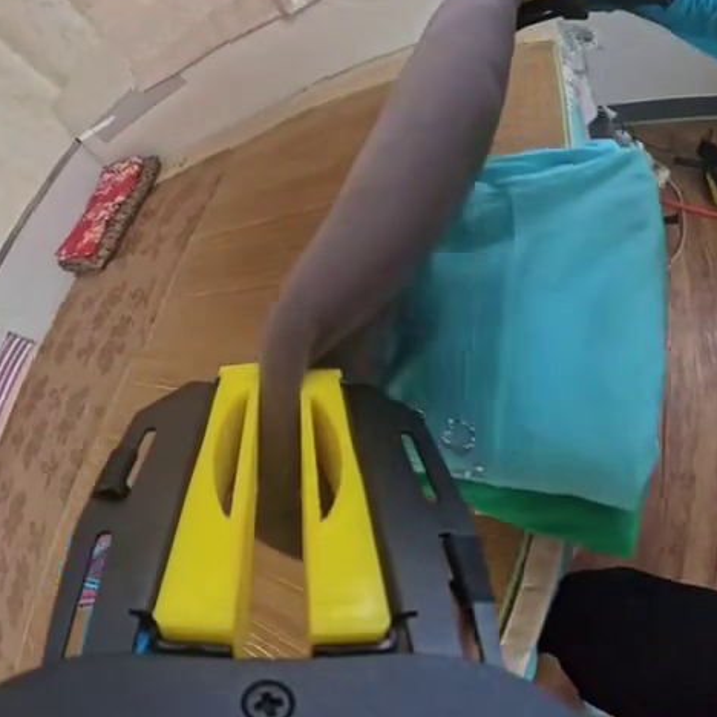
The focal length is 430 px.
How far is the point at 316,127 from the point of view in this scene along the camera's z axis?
1094 mm

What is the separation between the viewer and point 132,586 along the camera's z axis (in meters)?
0.059

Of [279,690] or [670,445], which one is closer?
[279,690]

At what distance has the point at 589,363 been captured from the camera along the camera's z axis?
272 mm

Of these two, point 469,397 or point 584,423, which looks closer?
point 584,423

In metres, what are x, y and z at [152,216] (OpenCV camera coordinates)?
(-0.767, -0.546, 1.468)

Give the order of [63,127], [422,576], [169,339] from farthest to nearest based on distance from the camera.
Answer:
[63,127], [169,339], [422,576]

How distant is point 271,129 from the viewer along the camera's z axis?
1.243 meters

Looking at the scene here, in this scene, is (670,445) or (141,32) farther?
(141,32)

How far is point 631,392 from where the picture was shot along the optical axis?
258 mm

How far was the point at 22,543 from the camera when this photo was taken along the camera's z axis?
970 mm

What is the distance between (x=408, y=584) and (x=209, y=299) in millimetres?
1001

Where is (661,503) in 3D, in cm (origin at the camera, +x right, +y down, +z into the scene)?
(65.7, 29.8, 78.7)

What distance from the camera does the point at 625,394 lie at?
10.18 inches

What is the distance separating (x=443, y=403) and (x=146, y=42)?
5.386 ft

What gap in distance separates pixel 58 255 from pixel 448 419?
196.6 cm

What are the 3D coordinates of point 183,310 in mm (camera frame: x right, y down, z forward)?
(-439, -124, 1028)

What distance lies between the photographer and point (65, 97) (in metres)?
1.484

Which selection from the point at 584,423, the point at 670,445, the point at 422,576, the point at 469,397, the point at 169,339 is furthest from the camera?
the point at 169,339

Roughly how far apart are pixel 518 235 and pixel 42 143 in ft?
7.213

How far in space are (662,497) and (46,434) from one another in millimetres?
1721

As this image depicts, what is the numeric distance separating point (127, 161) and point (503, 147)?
1685 mm

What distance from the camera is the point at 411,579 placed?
68mm
